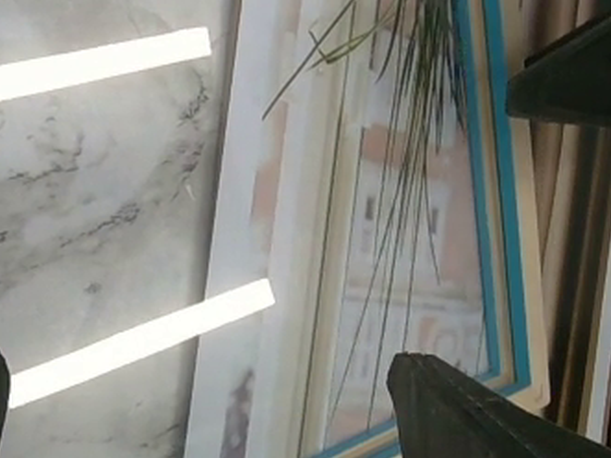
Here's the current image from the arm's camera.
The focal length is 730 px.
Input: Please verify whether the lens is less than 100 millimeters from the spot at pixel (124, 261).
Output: nope
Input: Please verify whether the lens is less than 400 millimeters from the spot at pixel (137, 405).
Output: yep
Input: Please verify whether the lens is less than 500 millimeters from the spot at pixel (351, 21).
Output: yep
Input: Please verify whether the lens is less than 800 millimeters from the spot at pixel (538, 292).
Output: yep
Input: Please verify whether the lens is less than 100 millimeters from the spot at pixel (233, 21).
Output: nope
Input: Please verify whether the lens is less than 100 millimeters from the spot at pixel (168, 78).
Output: nope
